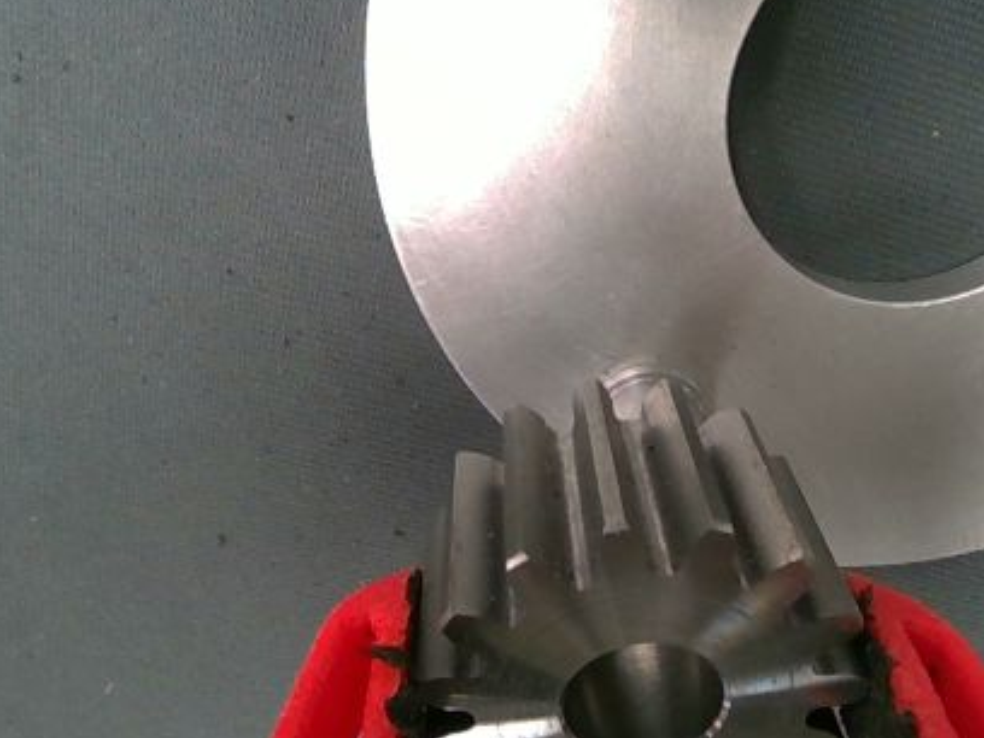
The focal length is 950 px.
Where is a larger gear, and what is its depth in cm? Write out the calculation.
Pixel: (640, 611)
Edge pixels: (421, 649), (841, 575)
Size in pixels = √((841 − 421)² + (649 − 575)²) = 426 px
True size ≈ 3.8 cm
Depth = focal length × true size ÷ size in pixels = 950 × 3.8 ÷ 426 = 8.5 cm
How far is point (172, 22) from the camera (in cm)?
11.9
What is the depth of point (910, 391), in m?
0.136
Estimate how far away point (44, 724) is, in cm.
17.2
